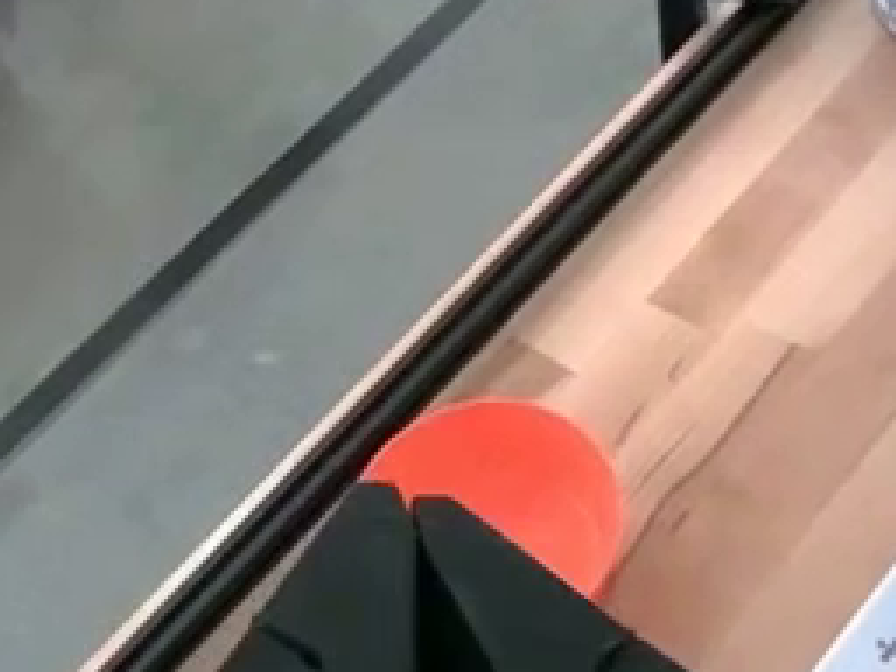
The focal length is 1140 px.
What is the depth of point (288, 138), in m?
2.123
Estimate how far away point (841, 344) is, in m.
0.521
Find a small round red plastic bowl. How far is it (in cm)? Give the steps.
Pixel: (491, 453)
Opposite edges: (413, 420), (620, 530)
Size in pixels = sqrt((620 - 413)**2 + (530 - 420)**2) = 234 px
Physical size ~ 10.5 cm
Depth = focal length * physical size / size in pixels = 1140 * 10.5 / 234 = 51.2 cm
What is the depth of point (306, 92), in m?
2.186
